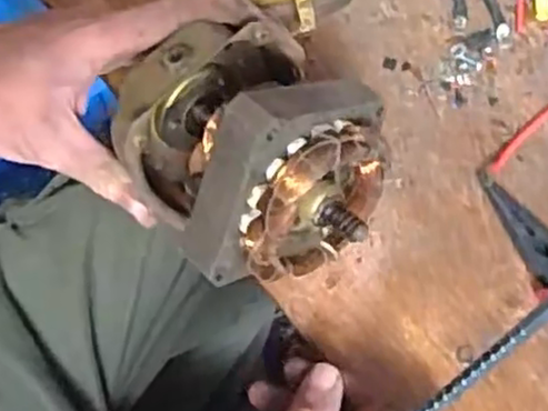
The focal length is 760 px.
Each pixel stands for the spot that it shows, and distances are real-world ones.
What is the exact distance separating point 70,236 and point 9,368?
0.310 ft

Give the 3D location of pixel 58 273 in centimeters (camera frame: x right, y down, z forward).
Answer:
(-14.8, 4.6, 54.0)

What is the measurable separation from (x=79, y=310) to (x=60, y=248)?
0.148ft

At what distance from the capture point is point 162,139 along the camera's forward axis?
34.9 centimetres

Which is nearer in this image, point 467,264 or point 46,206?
point 467,264

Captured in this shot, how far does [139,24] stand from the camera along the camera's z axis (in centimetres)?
33.2

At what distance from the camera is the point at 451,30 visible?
0.415 metres

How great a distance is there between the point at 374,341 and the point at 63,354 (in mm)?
266

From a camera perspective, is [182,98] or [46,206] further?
[46,206]

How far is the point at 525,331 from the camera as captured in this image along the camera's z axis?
10.24 inches

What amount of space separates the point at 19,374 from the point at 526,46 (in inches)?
14.72

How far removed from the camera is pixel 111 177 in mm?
347

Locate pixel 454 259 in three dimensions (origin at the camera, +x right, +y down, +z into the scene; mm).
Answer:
(88, 26, 365)

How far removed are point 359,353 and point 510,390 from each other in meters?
0.071

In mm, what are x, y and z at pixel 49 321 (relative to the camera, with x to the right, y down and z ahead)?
(-153, 79, 540)

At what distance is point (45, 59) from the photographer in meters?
0.341

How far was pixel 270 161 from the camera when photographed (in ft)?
0.942

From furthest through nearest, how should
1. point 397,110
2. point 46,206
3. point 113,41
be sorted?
1. point 46,206
2. point 397,110
3. point 113,41

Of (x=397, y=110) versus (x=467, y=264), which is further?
(x=397, y=110)

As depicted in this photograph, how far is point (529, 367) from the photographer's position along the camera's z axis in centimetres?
34.4

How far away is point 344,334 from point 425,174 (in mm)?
92

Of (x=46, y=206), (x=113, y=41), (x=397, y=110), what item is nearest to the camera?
(x=113, y=41)

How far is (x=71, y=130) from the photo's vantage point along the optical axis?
351 millimetres
